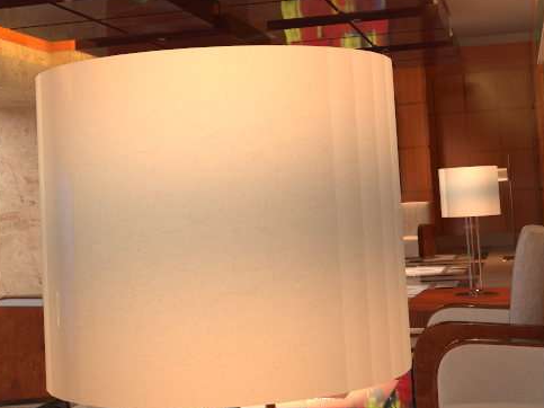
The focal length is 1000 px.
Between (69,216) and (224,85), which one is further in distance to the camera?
(69,216)

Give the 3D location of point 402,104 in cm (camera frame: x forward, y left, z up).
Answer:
(1804, -237, 181)

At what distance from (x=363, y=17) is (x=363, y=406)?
7.54 metres

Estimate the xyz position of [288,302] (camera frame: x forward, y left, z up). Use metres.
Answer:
(0.79, -0.01, -0.08)

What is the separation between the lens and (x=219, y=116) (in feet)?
2.55

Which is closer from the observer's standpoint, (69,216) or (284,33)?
(69,216)

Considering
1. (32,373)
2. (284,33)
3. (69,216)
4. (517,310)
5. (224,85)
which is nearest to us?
(224,85)

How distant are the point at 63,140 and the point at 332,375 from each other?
0.96 feet

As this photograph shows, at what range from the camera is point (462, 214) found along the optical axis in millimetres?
5665

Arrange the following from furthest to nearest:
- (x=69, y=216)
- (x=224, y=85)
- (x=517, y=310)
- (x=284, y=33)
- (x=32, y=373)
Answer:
(x=284, y=33)
(x=32, y=373)
(x=517, y=310)
(x=69, y=216)
(x=224, y=85)

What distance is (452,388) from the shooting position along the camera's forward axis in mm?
3725

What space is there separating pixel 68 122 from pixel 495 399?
123 inches

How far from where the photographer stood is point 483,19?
1787 cm

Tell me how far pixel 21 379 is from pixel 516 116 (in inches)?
599

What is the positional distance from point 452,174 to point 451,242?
14.6 m

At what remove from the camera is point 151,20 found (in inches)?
448

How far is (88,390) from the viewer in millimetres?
819

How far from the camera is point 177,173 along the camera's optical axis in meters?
0.78

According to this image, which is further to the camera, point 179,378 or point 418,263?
point 418,263

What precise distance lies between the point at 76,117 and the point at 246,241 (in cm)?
18

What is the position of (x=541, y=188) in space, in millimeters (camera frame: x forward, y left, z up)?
(18888, -5082, 294)

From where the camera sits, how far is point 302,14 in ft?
37.7

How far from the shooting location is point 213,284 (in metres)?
0.78
